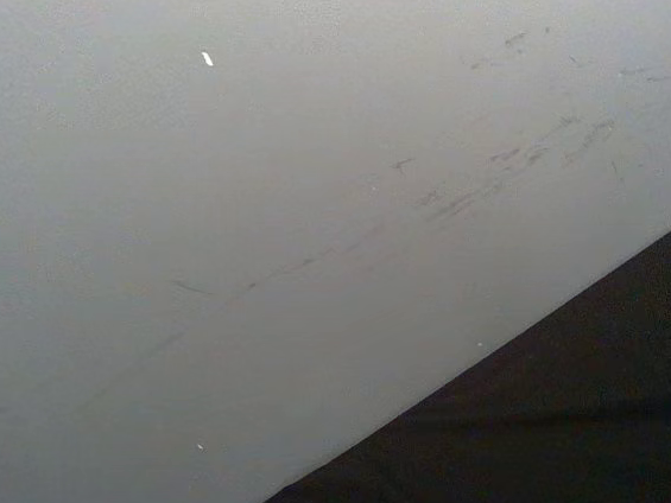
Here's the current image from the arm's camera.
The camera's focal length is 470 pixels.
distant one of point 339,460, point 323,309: Point 323,309.
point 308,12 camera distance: 35.9 cm.
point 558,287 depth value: 37.8 cm.
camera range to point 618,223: 39.7 cm.
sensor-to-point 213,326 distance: 38.3 cm.
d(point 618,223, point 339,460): 30.4 cm.
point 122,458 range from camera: 37.9 cm.
